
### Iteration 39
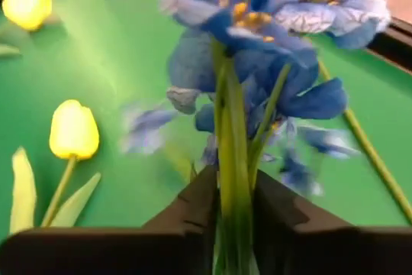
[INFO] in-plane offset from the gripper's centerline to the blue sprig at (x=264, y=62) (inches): 0.5 right; 1.9 up

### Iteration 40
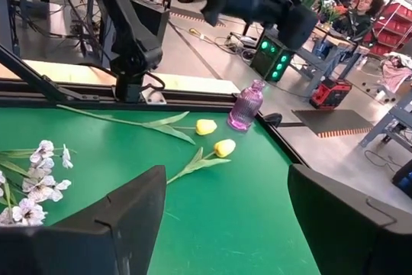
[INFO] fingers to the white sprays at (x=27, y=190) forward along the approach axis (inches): 6.7
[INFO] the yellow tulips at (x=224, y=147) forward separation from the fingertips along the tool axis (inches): 15.3
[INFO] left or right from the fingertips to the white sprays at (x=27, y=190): left
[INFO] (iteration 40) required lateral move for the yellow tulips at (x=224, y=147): right

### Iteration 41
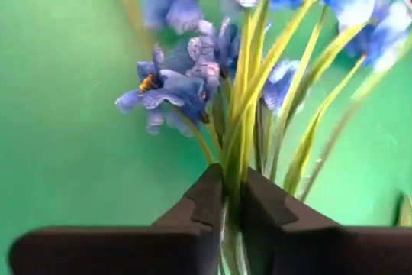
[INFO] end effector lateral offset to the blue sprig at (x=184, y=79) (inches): 0.7 left
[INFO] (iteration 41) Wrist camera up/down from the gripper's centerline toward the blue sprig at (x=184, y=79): up
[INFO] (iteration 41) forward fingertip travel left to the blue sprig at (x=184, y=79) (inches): 0.8
